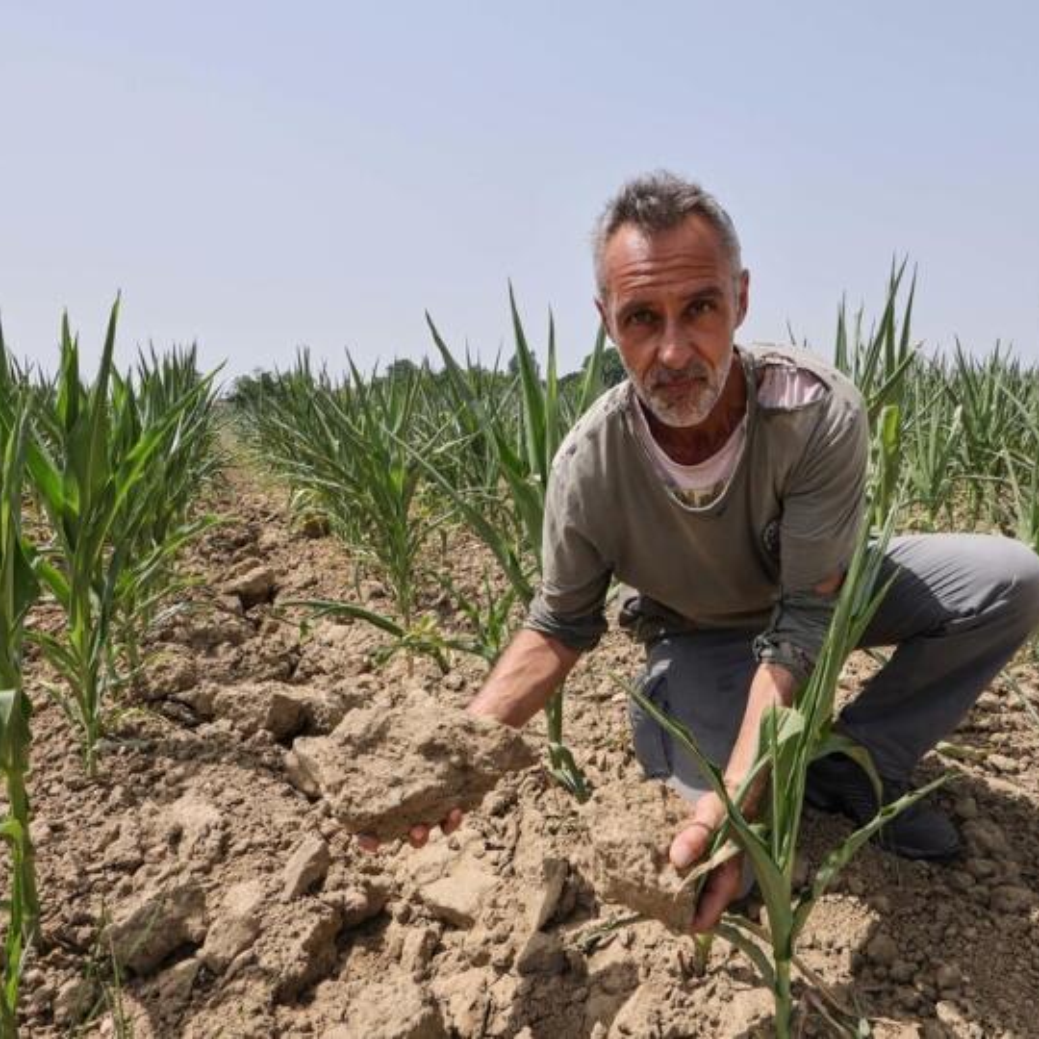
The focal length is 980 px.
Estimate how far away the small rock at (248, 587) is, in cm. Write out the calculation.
Opposite edges: (223, 587), (279, 587)
Actual size ≈ 16.0 cm
Size in the image = 279 − 223 = 56 px
Distance from the camera = focal length × actual size / size in the image = 980 × 16.0 / 56 = 280.0 cm
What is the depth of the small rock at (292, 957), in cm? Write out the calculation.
Opposite edges: (297, 901), (297, 998)
Actual size ≈ 12.2 cm
Size in the image = 998 − 901 = 97 px
Distance from the camera = focal length × actual size / size in the image = 980 × 12.2 / 97 = 123.3 cm
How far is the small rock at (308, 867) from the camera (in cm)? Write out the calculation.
Opposite edges: (325, 839), (286, 898)
Actual size ≈ 9.7 cm
Size in the image = √((325 − 286)² + (898 − 839)²) = 71 px
Distance from the camera = focal length × actual size / size in the image = 980 × 9.7 / 71 = 133.9 cm
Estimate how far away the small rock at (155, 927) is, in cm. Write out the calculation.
Opposite edges: (109, 951), (205, 893)
Actual size ≈ 14.3 cm
Size in the image = √((205 − 109)² + (951 − 893)²) = 112 px
Distance from the camera = focal length × actual size / size in the image = 980 × 14.3 / 112 = 125.1 cm
